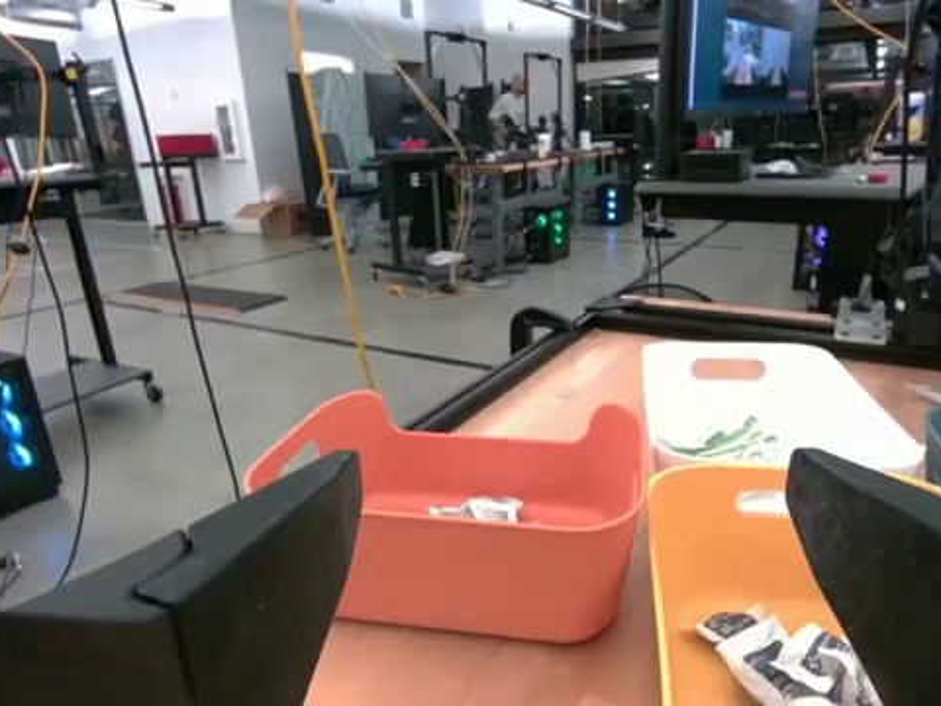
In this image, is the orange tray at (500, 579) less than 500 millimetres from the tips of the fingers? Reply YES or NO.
YES
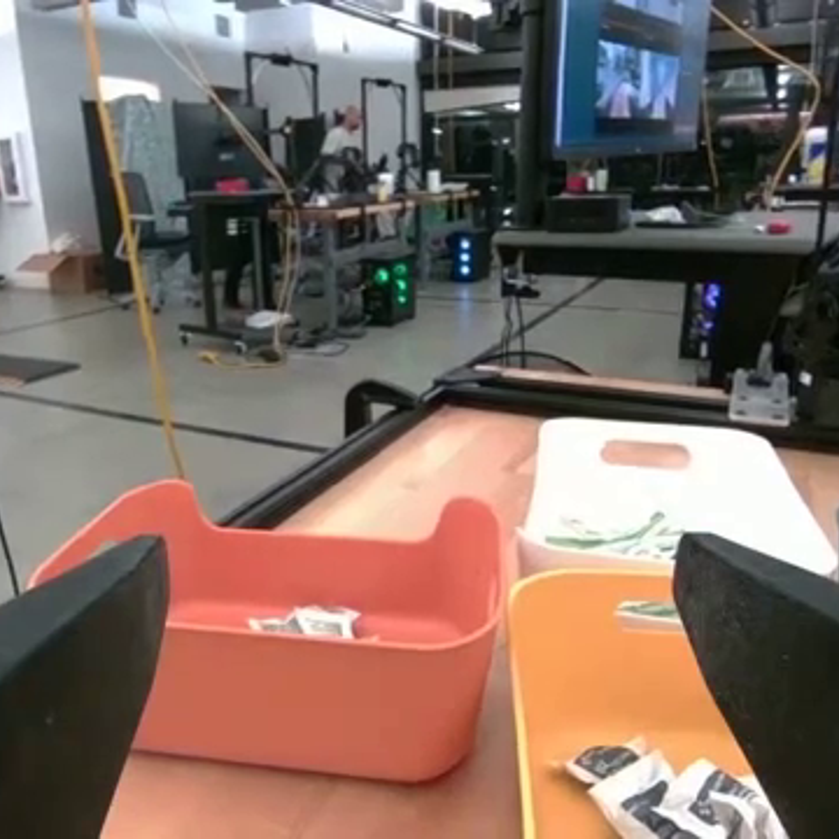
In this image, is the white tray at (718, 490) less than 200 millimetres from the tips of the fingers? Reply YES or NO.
NO
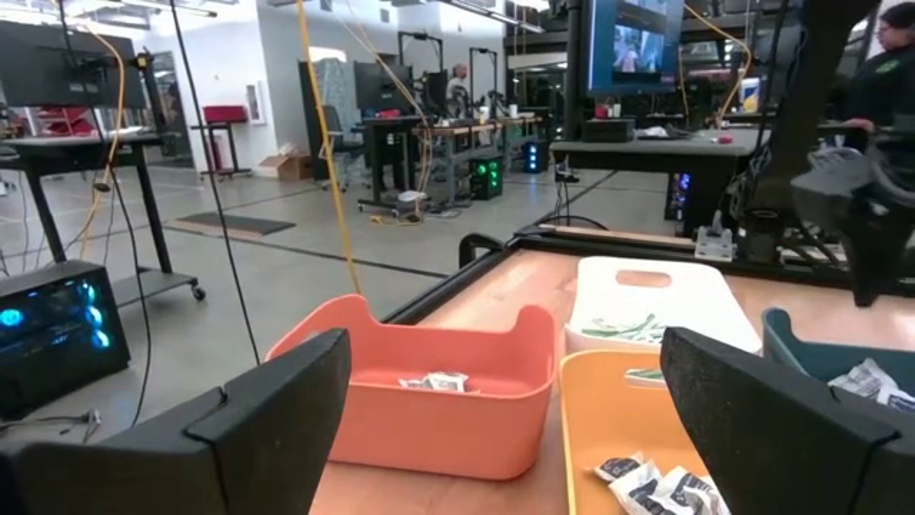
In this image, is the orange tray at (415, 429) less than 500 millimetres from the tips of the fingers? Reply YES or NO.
YES
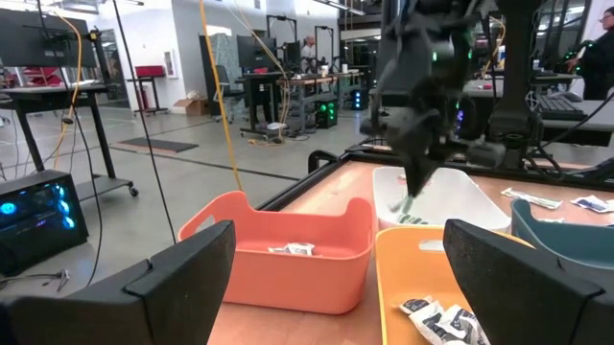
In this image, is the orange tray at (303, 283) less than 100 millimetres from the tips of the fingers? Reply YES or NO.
NO
